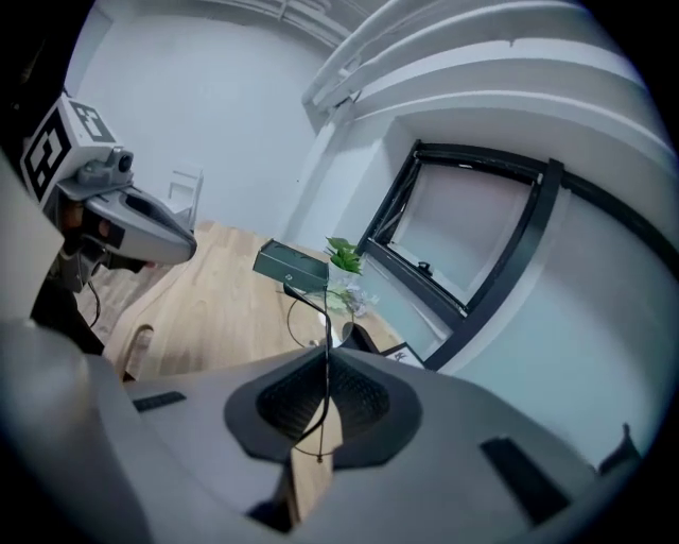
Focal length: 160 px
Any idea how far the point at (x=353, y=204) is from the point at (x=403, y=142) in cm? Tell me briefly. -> Close to 60.1 cm.
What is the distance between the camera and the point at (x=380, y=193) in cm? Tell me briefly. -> That's 108.5 cm.
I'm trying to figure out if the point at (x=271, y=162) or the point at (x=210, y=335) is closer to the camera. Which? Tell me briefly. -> the point at (x=210, y=335)
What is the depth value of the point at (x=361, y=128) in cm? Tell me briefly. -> The depth is 113.7 cm.
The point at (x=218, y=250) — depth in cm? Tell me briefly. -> Approximately 48.3 cm.
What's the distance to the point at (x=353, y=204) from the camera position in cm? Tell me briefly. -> Roughly 106.2 cm.
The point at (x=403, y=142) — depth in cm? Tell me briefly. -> It's 91.9 cm away.
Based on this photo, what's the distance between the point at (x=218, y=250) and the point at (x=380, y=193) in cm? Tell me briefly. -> 107.3 cm
